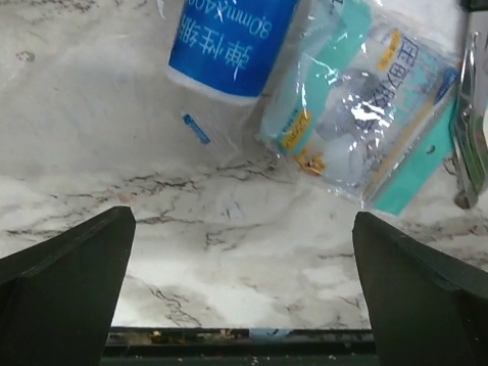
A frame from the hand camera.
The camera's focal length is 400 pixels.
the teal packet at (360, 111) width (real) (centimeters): 6.5
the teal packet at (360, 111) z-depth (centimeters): 15.5
